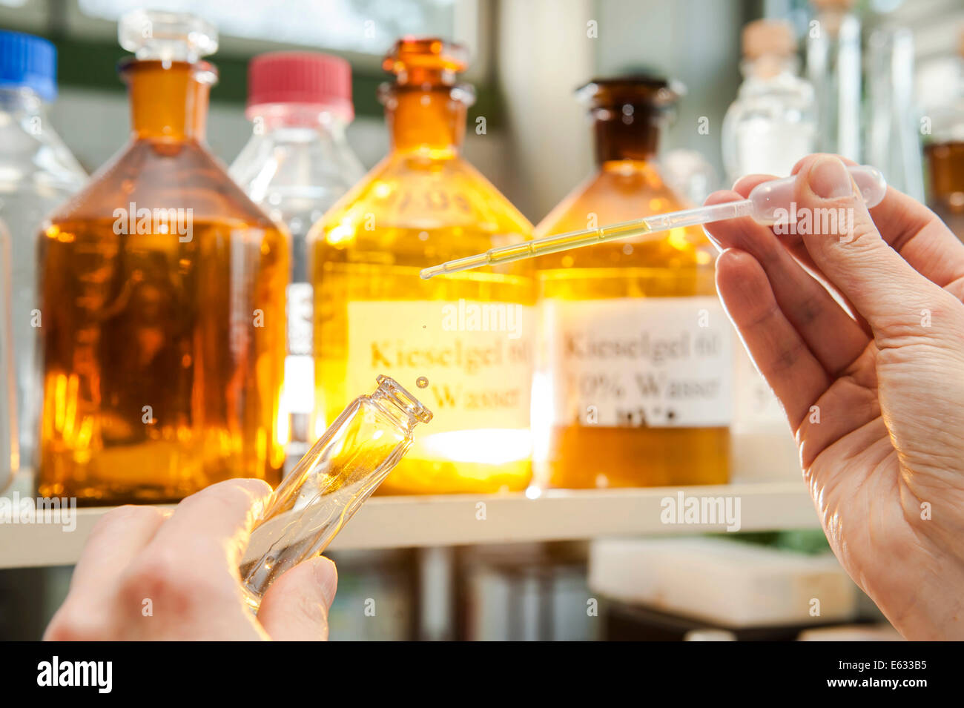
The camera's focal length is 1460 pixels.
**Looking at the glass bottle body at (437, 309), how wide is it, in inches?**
~4.3 inches

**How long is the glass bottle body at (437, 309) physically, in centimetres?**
~23.2 centimetres

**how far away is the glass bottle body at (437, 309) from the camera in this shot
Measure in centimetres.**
~73.6 centimetres

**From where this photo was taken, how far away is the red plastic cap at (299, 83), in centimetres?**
~78.1 centimetres

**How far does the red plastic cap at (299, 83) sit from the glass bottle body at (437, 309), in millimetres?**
~150 millimetres

